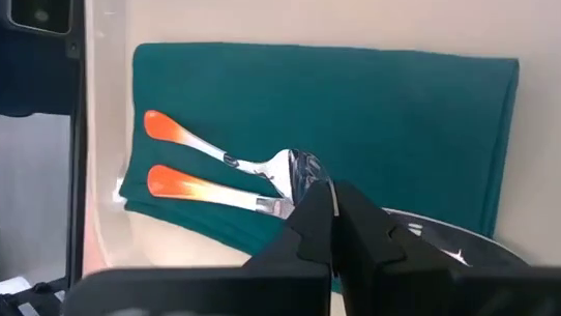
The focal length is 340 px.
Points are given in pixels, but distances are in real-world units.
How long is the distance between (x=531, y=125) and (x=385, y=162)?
0.190 feet

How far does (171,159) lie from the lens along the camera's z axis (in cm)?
23.0

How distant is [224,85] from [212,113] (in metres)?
0.019

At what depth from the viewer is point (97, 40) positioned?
0.853ft

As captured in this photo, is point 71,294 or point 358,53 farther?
point 358,53

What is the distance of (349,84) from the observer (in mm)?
159

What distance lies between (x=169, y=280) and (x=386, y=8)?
0.152m

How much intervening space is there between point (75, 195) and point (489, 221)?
363mm

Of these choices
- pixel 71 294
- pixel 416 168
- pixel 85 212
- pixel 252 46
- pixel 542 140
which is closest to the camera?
pixel 71 294

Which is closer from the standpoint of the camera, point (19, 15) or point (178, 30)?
point (178, 30)

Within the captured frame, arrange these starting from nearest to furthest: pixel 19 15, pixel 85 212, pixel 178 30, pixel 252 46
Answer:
pixel 252 46 → pixel 178 30 → pixel 19 15 → pixel 85 212

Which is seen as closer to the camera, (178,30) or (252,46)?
(252,46)

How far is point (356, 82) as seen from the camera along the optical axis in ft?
0.512

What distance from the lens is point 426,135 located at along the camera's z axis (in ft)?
0.458

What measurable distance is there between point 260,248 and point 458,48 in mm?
144

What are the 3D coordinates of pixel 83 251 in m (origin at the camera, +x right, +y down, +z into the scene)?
(-0.197, 0.093, 0.348)

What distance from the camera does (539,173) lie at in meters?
0.121

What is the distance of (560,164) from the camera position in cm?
11.7

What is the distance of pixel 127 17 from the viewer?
26.5 cm

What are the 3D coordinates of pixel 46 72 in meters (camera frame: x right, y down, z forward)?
(-0.219, -0.081, 0.320)

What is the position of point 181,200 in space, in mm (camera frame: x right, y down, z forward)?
(-65, 28, 227)

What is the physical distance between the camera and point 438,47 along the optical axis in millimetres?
138

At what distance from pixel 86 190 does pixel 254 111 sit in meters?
0.229
